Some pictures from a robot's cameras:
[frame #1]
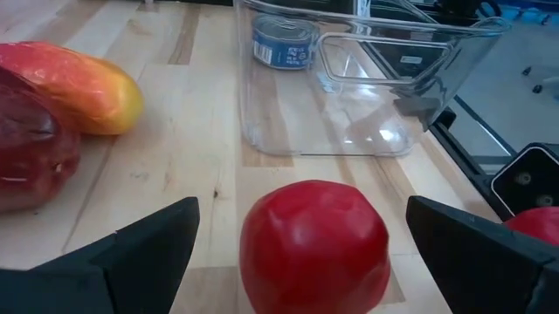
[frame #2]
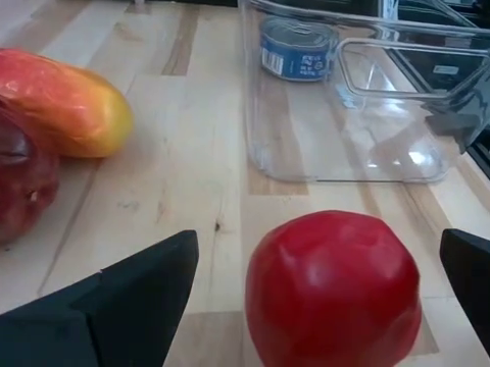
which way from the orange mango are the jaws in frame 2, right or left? Right
